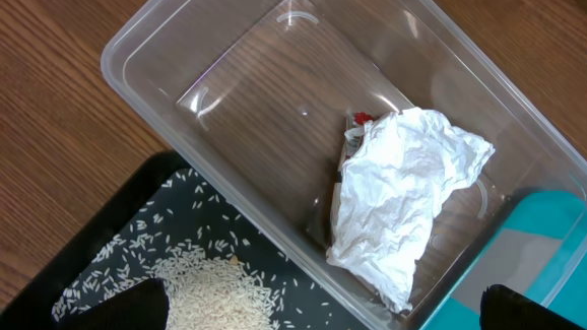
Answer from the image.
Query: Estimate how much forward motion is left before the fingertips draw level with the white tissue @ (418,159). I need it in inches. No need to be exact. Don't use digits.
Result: Seven inches.
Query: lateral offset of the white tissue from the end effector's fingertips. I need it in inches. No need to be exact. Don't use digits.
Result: Three inches to the right.
